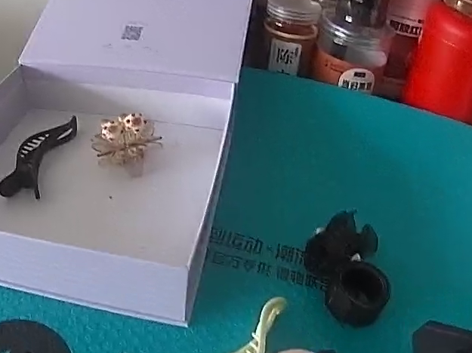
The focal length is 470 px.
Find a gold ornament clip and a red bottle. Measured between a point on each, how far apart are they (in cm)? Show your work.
Gold ornament clip: pixel (123, 137), depth ~ 39.7 cm
Red bottle: pixel (453, 59), depth ~ 40.9 cm
Offset in the image plane ~ 35.6 cm
Depth offset = 40.9 - 39.7 = 1.2 cm
Total distance = sqrt(offset in the image plane**2 + depth offset**2) = sqrt(35.6**2 + 1.2**2) = 35.6 cm
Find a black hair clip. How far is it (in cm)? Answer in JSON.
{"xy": [35, 158], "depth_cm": 40.8}
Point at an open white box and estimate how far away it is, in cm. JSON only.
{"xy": [60, 256], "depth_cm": 28.9}
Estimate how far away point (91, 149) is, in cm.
43.9
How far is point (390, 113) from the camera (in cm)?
45.2
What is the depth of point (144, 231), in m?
0.369
